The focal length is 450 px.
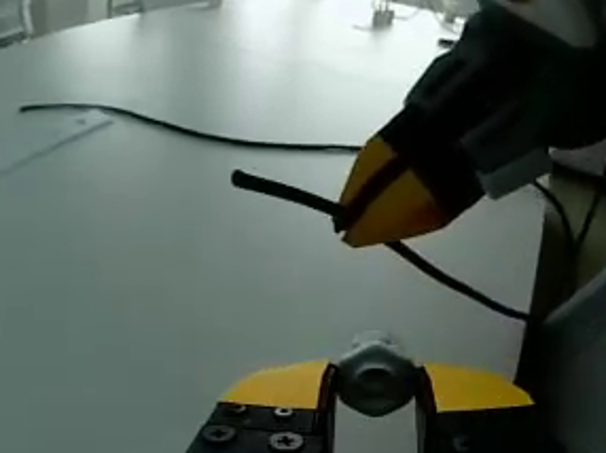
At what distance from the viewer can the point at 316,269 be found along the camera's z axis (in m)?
0.39

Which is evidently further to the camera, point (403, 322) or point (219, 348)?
point (403, 322)

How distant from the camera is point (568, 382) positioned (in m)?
0.29

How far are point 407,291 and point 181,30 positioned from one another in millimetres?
964

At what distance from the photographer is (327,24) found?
126.1cm

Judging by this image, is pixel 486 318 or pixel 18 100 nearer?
pixel 486 318

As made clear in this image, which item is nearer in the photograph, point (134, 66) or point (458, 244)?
point (458, 244)

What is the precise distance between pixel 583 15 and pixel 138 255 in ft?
1.23

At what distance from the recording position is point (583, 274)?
154.2 cm

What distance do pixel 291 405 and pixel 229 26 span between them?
3.925 ft

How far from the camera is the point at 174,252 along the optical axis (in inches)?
15.53

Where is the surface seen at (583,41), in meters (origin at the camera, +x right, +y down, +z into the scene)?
(0.106, -0.069, 0.135)

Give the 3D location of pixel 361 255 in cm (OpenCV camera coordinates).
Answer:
(5.4, 2.7, 41.5)

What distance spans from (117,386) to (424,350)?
225 millimetres

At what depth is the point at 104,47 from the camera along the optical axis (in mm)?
898

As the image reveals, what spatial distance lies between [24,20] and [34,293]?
3.01 metres

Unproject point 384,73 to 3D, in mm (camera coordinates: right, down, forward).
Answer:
(167, -321, 888)

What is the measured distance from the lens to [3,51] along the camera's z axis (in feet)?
2.83

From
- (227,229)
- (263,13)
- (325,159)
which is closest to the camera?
(227,229)

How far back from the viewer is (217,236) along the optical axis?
41.9 cm

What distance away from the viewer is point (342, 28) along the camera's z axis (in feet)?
4.00

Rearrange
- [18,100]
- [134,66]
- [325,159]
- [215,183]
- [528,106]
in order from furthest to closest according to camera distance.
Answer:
[134,66] → [18,100] → [325,159] → [215,183] → [528,106]

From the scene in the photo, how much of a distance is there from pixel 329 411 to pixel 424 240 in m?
0.36
